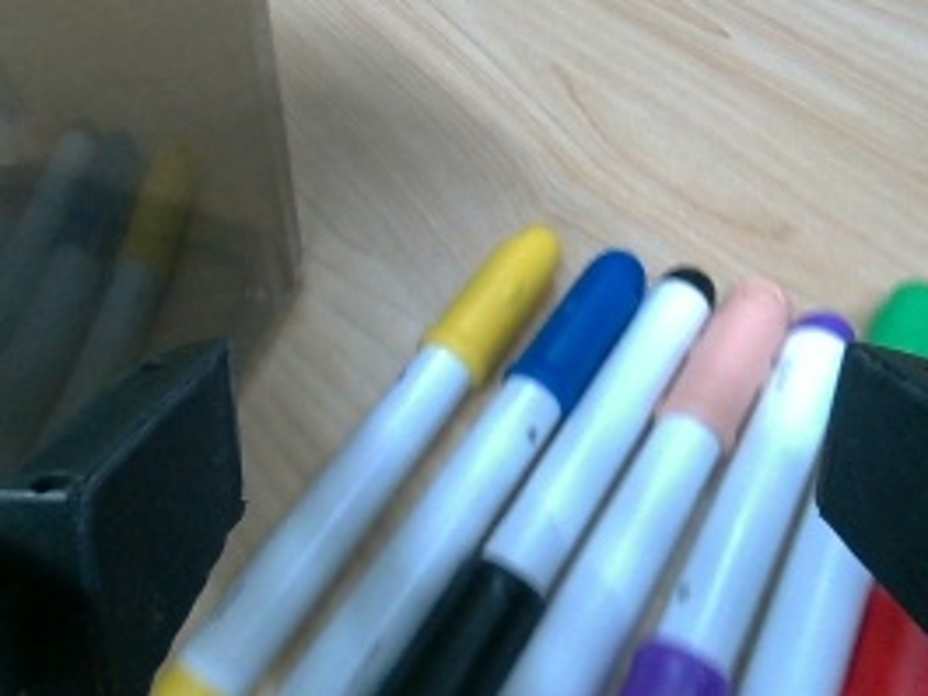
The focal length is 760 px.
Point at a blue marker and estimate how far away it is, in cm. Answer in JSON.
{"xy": [344, 666], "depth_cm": 13.4}
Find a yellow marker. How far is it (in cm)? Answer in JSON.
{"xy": [236, 645], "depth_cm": 13.7}
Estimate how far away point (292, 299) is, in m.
0.20
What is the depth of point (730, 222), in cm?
21.1
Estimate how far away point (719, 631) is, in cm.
13.5
